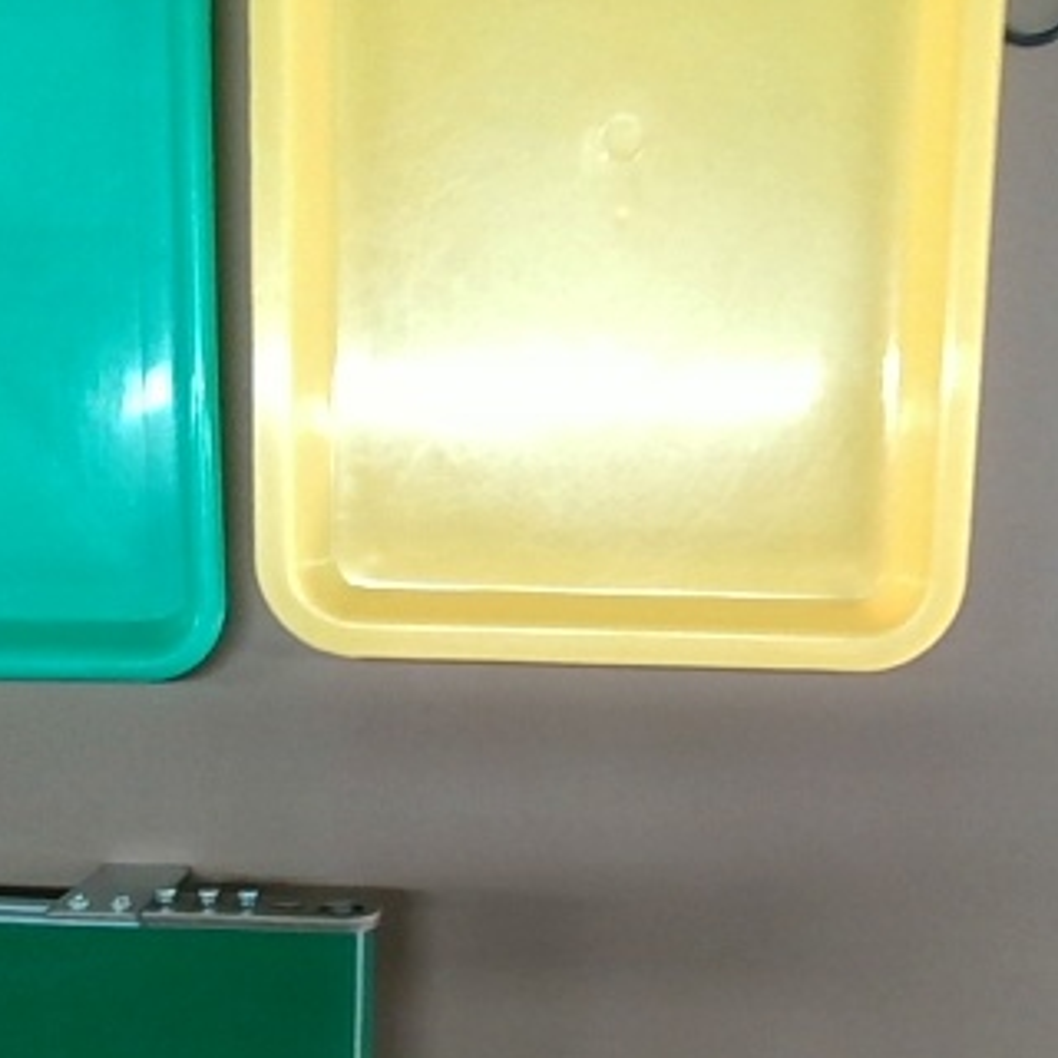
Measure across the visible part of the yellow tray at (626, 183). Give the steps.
Real span ≈ 26.6 cm
Opposite edges: (256, 290), (983, 290)
Span in pixels = 983 - 256 = 727 px
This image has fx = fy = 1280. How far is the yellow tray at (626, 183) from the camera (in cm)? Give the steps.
Depth = focal length · real span / span in pixels = 1280 · 26.6 / 727 = 46.8 cm
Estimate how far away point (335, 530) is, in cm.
49.8
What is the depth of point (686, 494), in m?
0.502
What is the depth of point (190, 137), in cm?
45.8
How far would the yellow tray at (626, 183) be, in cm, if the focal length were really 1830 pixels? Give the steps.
Depth = focal length · real span / span in pixels = 1830 · 26.6 / 727 = 67.0 cm
